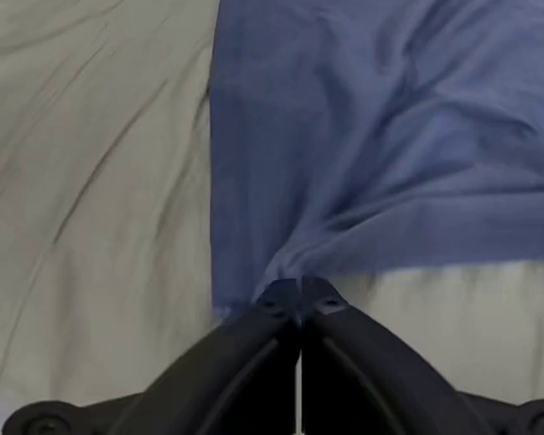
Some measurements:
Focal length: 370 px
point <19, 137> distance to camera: 8 inches.
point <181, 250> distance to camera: 7 inches.
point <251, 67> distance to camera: 9 inches.
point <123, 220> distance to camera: 7 inches.
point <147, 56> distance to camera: 9 inches.
